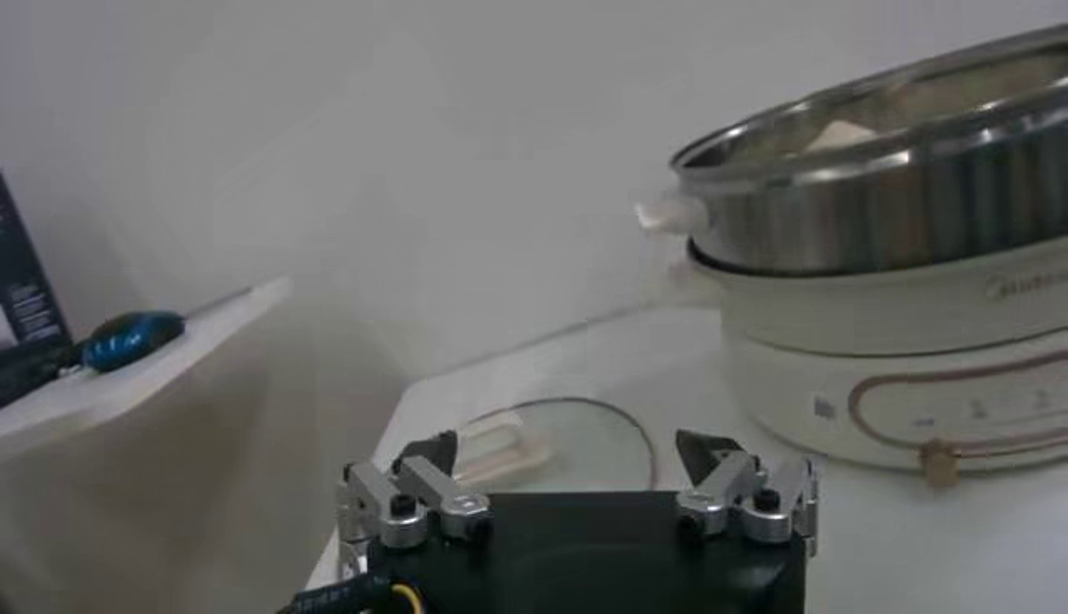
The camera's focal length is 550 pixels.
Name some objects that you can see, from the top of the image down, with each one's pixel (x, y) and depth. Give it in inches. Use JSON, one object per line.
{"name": "stainless steel steamer pot", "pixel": [963, 154], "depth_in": 10.1}
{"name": "white electric cooker", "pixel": [888, 252], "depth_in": 11.5}
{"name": "blue computer mouse", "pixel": [122, 341], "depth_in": 18.8}

